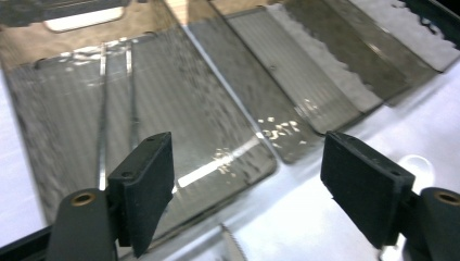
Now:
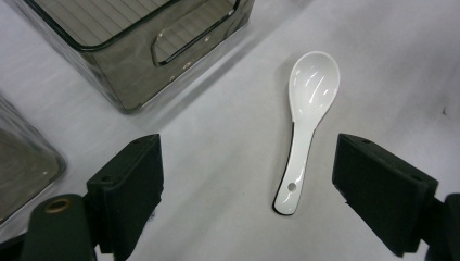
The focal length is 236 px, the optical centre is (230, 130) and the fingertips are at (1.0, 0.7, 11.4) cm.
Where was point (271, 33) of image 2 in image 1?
[381, 131]
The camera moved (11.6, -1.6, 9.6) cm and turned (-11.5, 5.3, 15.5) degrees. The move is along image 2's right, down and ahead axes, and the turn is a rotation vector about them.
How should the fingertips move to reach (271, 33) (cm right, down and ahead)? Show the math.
Same point in image 1: (381, 131)
Lens distortion: small
With the camera's turn undone = (381, 131) rotated by (11.5, -5.3, -15.5) degrees = (345, 47)
Disparity in x = 345 - 271 = 74 px
Pixels from centre = 345 - 230 = 115 px
Depth = (focal length · move right - pixels from centre · move ahead) / disparity = (236 · 11.6 - 115 · 9.6) / 74 = (2737.6 - 1104) / 74 = 1633.6 / 74 = 22.1 cm
Right of the camera = (x - centre x) · depth / focal length = (271 - 230) · 22.1 / 236 = 3.8 cm
Down from the camera = (y - centre y) · depth / focal length = (33 - 130) · 22.1 / 236 = -9.1 cm
Offset = (right, down, depth) - fingertips = (3.8, -9.1, 22.1) - (1.0, 0.7, 11.4) = (2.8, -9.8, 10.7) cm
Would closing now pinch that exact spot? no
